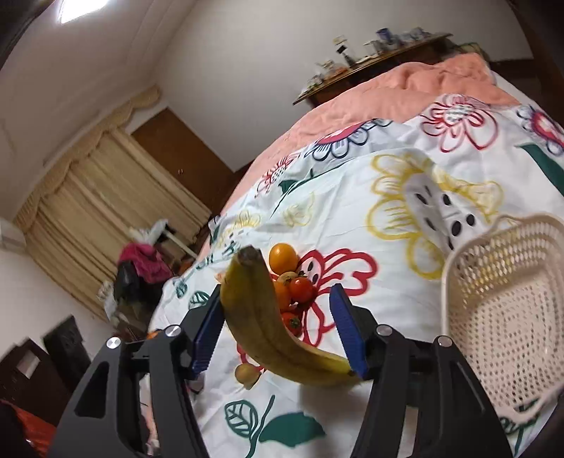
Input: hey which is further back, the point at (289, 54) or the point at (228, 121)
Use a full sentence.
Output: Of the point at (289, 54) and the point at (228, 121), the more remote from the camera is the point at (228, 121).
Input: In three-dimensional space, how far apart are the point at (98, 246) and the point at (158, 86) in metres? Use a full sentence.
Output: The segment joining the point at (98, 246) and the point at (158, 86) has a length of 3.01 m.
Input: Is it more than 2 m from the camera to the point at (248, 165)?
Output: Yes
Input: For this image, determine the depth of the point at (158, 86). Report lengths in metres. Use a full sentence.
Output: The range from the camera to the point at (158, 86) is 2.88 m.
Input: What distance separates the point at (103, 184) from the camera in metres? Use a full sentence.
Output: Measured from the camera, the point at (103, 184) is 2.27 m away.
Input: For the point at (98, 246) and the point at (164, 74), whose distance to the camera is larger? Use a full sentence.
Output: Comparing the point at (98, 246) with the point at (164, 74), the object at greater depth is the point at (164, 74).
